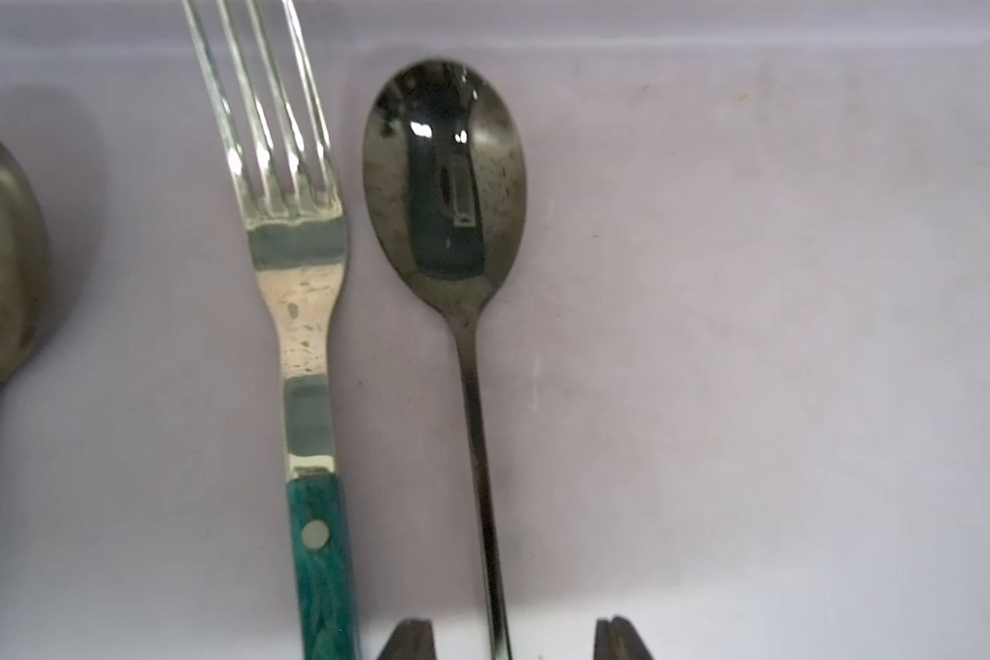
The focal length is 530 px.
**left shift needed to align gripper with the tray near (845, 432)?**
Nope.

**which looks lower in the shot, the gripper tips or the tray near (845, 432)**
The gripper tips.

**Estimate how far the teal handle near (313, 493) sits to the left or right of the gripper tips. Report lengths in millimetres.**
Left by 49 millimetres.

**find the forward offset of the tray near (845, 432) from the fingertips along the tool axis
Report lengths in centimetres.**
5.4 centimetres.

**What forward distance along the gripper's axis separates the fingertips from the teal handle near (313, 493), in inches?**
1.3 inches.

